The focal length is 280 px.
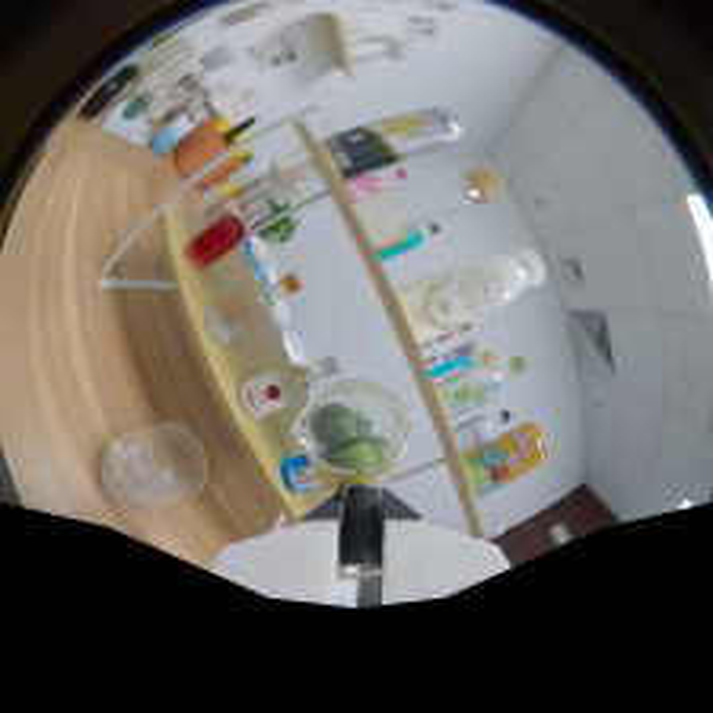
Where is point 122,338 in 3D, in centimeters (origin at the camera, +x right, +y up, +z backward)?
(-31.3, 2.6, -27.0)

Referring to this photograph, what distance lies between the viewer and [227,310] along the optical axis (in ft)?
0.767

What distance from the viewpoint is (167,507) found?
0.779ft

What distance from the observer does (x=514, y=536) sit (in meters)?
2.110

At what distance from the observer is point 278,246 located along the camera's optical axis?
1.992m

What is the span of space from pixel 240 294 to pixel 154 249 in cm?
33.2

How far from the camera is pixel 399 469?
7.232 ft

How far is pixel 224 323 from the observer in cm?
23.7

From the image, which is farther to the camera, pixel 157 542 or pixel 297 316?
pixel 297 316

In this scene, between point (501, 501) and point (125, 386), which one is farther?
point (501, 501)

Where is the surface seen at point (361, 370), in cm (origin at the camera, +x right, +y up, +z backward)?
(3.4, -9.3, -209.5)

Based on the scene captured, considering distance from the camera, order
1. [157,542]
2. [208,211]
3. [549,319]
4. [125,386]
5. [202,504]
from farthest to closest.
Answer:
[549,319] → [208,211] → [202,504] → [125,386] → [157,542]

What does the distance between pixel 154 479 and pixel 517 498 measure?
3004 mm

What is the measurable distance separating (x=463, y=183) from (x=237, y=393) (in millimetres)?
291

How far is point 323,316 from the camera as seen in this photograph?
2054 millimetres

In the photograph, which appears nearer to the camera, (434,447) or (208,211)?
(208,211)

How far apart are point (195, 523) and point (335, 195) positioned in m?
0.400

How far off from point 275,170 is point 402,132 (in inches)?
52.74

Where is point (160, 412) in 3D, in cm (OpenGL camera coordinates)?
(-26.4, -7.3, -30.2)

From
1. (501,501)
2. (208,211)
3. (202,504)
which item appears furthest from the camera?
(501,501)

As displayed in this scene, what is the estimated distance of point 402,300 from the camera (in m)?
0.223

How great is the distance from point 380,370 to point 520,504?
2.077 meters

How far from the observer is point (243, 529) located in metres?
0.342
